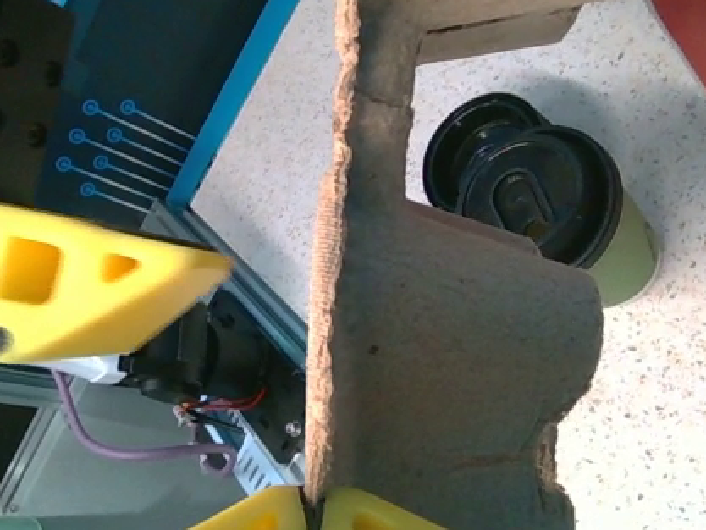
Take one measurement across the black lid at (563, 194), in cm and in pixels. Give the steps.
True size ≈ 8.0 cm
Edges: (478, 152), (617, 221)
Apparent size = √((617 − 478)² + (221 − 152)²) = 155 px
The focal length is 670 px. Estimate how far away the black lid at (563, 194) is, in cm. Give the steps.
Depth = focal length × true size ÷ apparent size = 670 × 8.0 ÷ 155 = 34.6 cm
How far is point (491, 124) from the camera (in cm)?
45.0
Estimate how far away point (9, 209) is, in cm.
10.8
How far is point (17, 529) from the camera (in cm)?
81.5
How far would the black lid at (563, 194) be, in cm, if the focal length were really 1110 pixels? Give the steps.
Depth = focal length × true size ÷ apparent size = 1110 × 8.0 ÷ 155 = 57.3 cm
